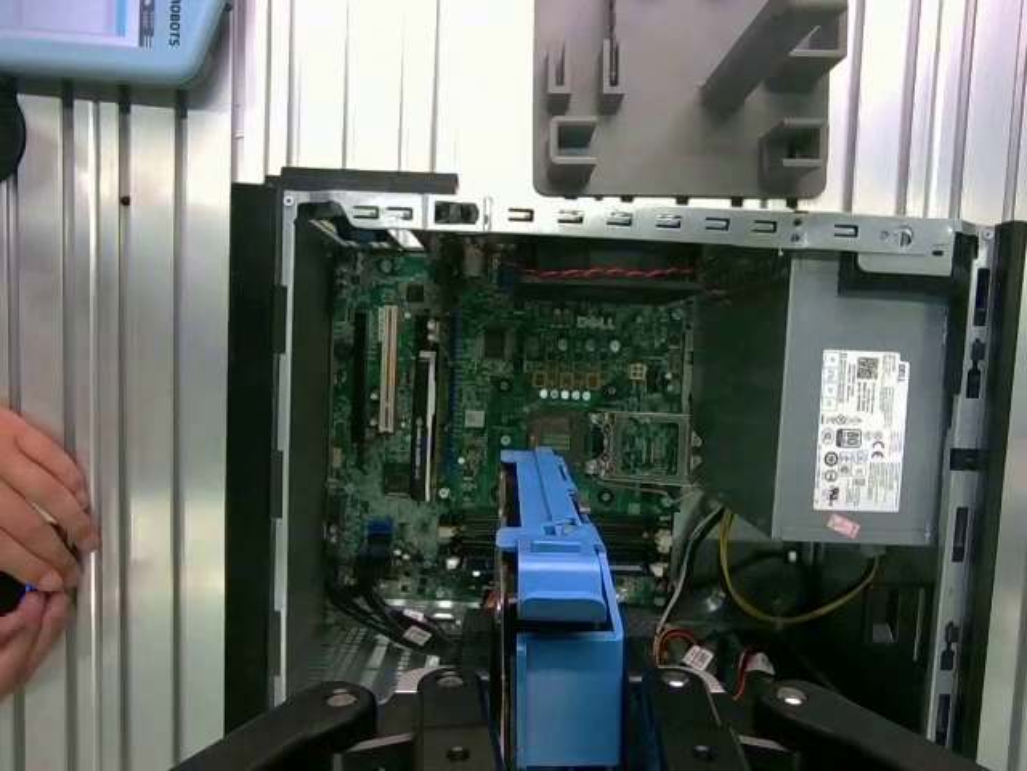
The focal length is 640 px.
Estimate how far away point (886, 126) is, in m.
0.454
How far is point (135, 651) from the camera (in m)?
0.472
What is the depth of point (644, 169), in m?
0.446
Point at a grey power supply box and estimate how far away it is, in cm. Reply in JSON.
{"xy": [843, 403], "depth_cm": 30.5}
